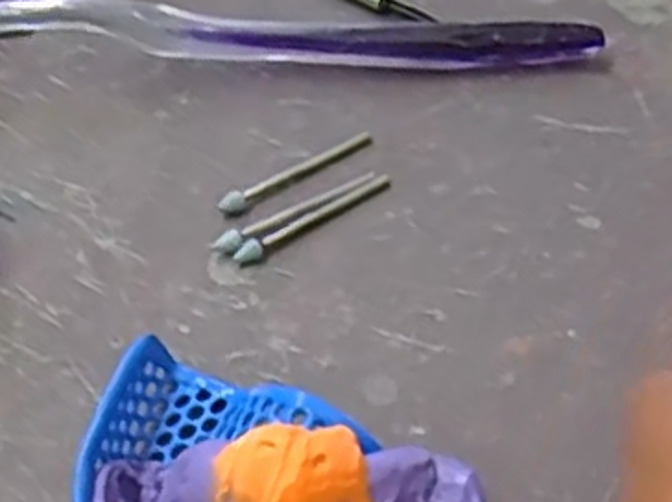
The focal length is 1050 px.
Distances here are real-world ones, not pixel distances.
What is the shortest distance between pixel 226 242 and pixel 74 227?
0.115 ft

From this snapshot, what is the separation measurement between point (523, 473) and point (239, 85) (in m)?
0.121

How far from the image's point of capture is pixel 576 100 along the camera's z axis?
0.864 feet

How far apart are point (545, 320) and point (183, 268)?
0.076 metres

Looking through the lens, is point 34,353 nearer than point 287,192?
Yes

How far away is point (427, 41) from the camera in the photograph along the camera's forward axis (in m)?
0.264

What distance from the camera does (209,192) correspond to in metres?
0.239

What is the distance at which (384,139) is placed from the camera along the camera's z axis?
252 mm

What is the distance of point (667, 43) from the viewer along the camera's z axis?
27.9cm

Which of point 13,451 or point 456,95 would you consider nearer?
point 13,451

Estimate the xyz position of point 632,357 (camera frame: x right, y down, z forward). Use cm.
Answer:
(5.8, 2.1, 21.4)

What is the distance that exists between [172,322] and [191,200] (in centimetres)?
3.5

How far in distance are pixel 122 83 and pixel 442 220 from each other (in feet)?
0.290

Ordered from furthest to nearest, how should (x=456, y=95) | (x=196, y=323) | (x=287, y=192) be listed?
(x=456, y=95) → (x=287, y=192) → (x=196, y=323)

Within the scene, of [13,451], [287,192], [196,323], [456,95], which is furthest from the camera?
[456,95]

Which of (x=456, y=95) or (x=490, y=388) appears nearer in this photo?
(x=490, y=388)

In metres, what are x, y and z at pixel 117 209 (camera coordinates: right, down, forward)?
(-0.049, -0.009, 0.235)

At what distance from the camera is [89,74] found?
0.868 ft

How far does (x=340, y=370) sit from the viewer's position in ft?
0.685

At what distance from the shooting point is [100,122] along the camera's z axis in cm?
25.3

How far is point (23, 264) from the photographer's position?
8.78 inches

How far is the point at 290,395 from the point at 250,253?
0.047 meters

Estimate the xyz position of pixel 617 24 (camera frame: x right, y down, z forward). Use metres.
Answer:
(0.072, -0.058, 0.283)
